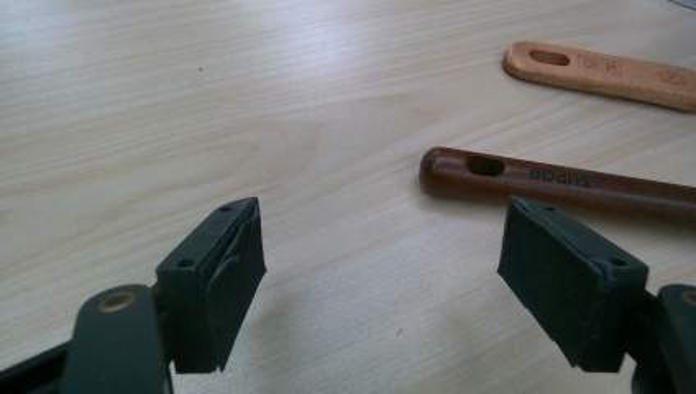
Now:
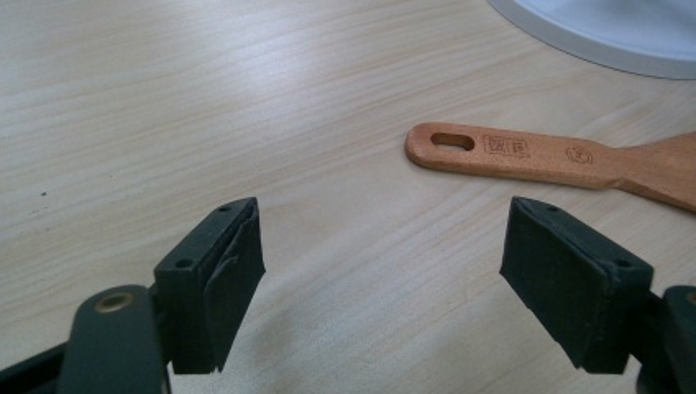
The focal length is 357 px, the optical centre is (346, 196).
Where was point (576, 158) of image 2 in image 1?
[669, 79]
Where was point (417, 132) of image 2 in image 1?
[516, 47]
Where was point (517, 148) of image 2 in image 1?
[611, 67]
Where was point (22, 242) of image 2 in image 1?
[186, 101]
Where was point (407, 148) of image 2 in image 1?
[506, 60]
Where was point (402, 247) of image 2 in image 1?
[499, 136]
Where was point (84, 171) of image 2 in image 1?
[228, 56]
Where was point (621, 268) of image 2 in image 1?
on the gripper
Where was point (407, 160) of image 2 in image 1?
[504, 72]
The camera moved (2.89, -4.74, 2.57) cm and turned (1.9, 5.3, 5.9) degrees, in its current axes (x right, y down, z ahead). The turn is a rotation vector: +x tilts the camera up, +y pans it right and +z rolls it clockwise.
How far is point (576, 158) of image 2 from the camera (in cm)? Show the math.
Same point in image 1: (669, 79)
Lens distortion: small
Without the rotation = (669, 79) rotated by (-1.9, -5.3, -5.9) degrees = (599, 72)
Disparity in y = 72 - 158 = -86 px
Pixels from centre = 72 - 196 = -124 px
Depth = (focal length × move down - pixels from centre × move ahead) / disparity = (357 × (-4.74) - (-124) × 2.57) / (-86) = (-1692.18 - (-318.68)) / (-86) = -1373.5 / (-86) = 16.0 cm
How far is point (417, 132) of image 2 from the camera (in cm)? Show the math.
Same point in image 1: (516, 47)
Lens distortion: small
Without the rotation = (516, 47) rotated by (-1.9, -5.3, -5.9) degrees = (461, 52)
Disparity in y = 52 - 132 = -80 px
Pixels from centre = 52 - 196 = -144 px
Depth = (focal length × move down - pixels from centre × move ahead) / disparity = (357 × (-4.74) - (-144) × 2.57) / (-80) = (-1692.18 - (-370.08)) / (-80) = -1322.1 / (-80) = 16.5 cm
